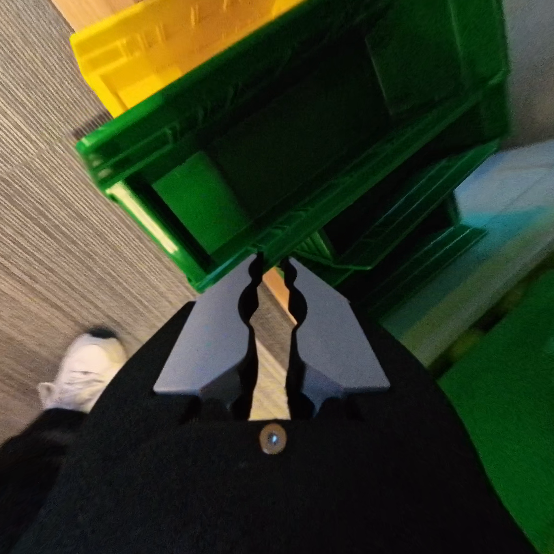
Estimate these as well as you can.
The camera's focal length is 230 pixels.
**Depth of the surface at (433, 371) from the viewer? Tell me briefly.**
Close to 10.4 inches.

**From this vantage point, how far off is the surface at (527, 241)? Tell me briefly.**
11.4 inches, roughly.

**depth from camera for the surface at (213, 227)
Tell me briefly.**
Around 8.6 inches.

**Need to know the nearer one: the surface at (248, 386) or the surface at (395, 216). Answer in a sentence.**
The surface at (248, 386) is in front.

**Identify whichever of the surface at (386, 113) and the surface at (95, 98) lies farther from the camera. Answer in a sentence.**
My answer is the surface at (95, 98).

